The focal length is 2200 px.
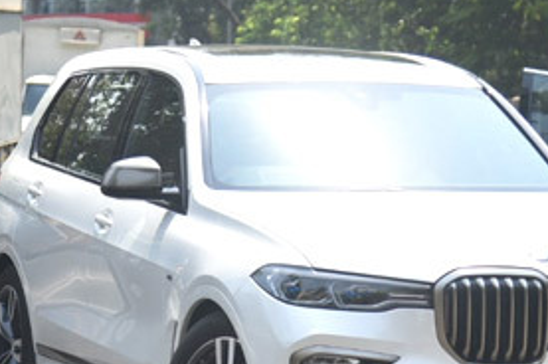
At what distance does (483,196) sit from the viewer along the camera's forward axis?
817 centimetres

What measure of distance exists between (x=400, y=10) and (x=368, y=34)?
368 inches

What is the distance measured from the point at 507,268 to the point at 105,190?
1.79m

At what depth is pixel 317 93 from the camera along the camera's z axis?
28.9 ft

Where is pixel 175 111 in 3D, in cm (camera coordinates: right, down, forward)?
(-40, -28, 889)

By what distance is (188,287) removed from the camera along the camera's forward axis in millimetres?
7884

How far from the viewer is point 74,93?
10.2 metres

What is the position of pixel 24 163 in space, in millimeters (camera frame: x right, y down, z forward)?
(-1180, -89, 10462)

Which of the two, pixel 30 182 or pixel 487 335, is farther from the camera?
pixel 30 182

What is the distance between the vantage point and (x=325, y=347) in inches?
281

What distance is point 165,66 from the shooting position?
9208 mm

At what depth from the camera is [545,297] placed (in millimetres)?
7222

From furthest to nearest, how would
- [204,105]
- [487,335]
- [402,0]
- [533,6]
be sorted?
[402,0]
[533,6]
[204,105]
[487,335]

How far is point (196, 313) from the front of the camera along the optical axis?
7918 millimetres

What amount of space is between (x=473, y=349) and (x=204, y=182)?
4.99ft

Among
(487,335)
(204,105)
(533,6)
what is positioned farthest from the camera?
(533,6)

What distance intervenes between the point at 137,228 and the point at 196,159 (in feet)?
1.40

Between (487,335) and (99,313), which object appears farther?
(99,313)

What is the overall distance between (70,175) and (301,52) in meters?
1.19

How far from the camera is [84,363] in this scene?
912 cm

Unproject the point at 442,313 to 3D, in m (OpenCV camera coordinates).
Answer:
(0.55, 0.43, 7.16)

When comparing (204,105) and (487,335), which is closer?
(487,335)

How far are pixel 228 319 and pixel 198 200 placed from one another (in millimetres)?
747
